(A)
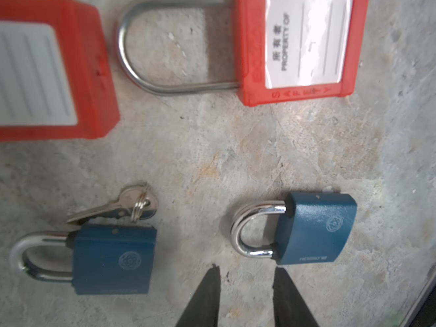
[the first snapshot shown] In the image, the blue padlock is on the left.
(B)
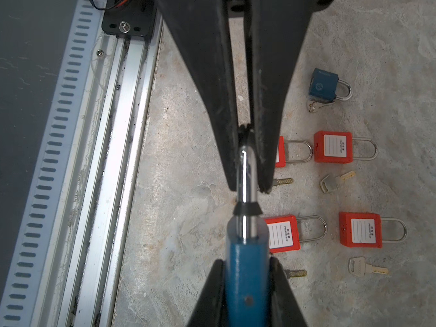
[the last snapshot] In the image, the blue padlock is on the right.
